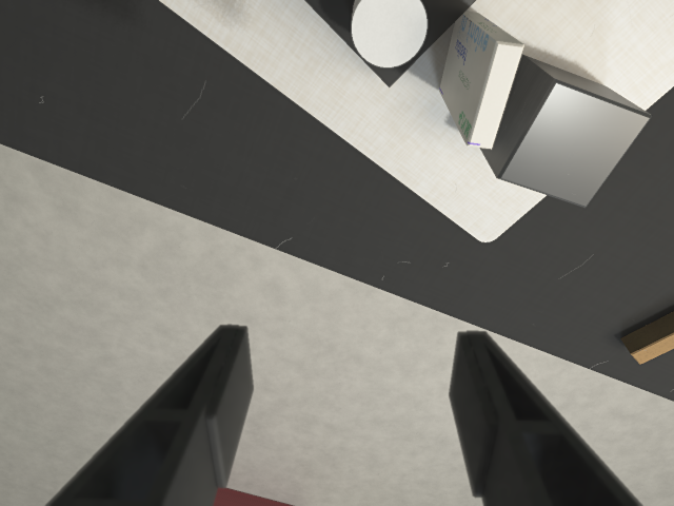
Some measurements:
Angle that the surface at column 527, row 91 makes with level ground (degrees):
90
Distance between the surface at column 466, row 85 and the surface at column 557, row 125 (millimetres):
47
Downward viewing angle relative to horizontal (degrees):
55
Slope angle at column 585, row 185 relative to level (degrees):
0
